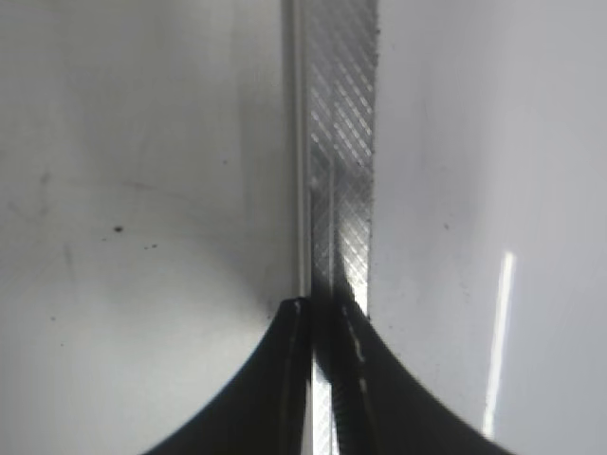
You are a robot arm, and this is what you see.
(1) How much distance separates the camera from the surface at 358,169? Use a full sentence.
Solution: From the look of it, the surface at 358,169 is 11.0 centimeters from the camera.
(2) In this picture, how far from the camera is the surface at 210,288? Use a full sentence.
Solution: In this image, the depth of the surface at 210,288 is roughly 11.8 centimeters.
(3) The surface at 79,148 is how far from the camera? Use a full sentence.
Solution: From the lens, the surface at 79,148 is about 10.2 centimeters away.
(4) how far away is the surface at 76,295 from the camera in this shot
Use a full sentence.
Solution: From where the picture was taken, the surface at 76,295 is about 11.1 centimeters away.
(5) Depth of the surface at 174,67 from the viewer? Use a full sentence.
Solution: The photo places the surface at 174,67 at a depth of 10.2 centimeters.
